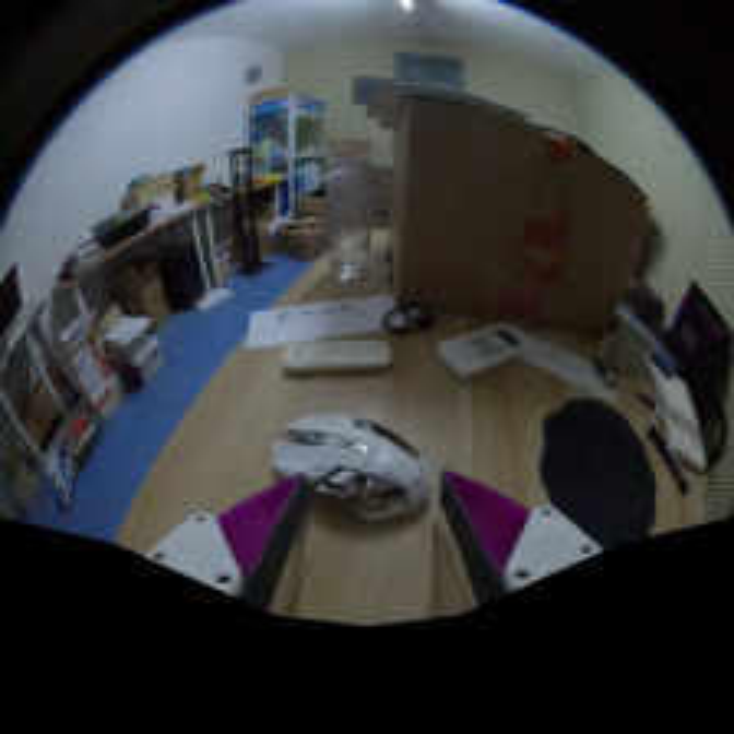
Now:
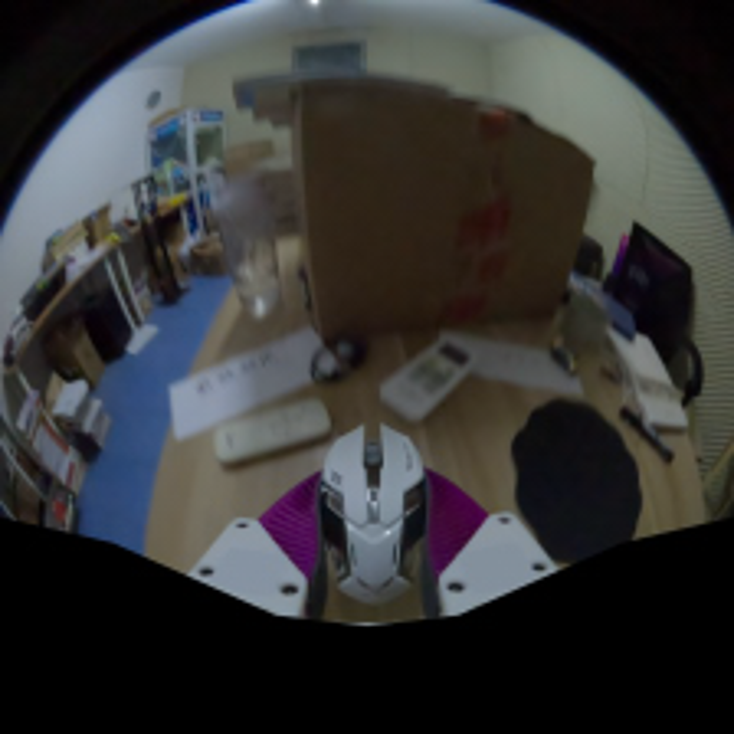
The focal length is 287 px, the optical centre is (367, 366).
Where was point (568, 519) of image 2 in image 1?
[583, 500]
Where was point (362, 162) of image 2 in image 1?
[453, 161]
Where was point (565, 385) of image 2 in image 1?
[602, 391]
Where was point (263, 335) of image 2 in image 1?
[346, 292]
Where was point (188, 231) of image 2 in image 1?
[278, 211]
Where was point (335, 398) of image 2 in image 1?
[399, 344]
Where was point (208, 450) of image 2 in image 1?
[275, 358]
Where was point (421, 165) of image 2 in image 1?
[499, 172]
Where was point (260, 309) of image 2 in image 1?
[345, 276]
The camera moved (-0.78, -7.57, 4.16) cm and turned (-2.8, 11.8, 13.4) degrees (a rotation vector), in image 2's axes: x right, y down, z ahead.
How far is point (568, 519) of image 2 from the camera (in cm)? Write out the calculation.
Same point in image 1: (583, 500)
Lens distortion: too large to triangulate
Depth ≈ 18.9 cm
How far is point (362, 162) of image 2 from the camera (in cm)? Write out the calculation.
Same point in image 1: (453, 161)
Lens distortion: too large to triangulate
Depth ≈ 22.0 cm
